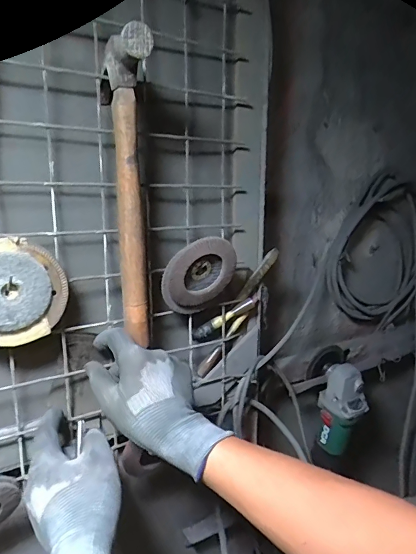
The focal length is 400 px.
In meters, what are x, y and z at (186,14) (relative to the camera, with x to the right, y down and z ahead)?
(-0.026, -0.314, 0.485)

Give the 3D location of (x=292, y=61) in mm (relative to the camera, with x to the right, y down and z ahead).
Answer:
(133, -339, 637)

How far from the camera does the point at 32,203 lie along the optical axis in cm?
42.7

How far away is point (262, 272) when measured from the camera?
58.5 cm

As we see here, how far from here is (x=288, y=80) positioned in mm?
630

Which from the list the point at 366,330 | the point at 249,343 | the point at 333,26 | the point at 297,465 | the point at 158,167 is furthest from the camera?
the point at 366,330

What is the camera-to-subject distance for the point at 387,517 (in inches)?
12.58

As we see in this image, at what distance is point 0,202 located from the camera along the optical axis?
1.366 feet

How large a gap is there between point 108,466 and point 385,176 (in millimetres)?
738

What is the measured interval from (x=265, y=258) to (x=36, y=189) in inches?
12.60

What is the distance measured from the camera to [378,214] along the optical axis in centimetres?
81.6

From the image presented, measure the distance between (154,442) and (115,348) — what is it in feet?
0.342

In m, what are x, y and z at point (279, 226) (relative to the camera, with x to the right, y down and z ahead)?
(0.126, -0.089, 0.709)

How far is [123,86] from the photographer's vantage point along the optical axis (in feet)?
1.322

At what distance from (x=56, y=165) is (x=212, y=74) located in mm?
228

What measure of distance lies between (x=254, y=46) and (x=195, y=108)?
0.121m

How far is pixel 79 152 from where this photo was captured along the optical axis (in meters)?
0.442

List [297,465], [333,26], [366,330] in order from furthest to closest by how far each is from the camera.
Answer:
[366,330] > [333,26] > [297,465]

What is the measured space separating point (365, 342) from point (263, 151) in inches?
18.48

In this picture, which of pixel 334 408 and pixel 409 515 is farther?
pixel 334 408

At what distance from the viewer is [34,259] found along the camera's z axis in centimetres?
41.2

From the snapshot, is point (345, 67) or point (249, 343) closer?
point (249, 343)

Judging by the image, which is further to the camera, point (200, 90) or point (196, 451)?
point (200, 90)
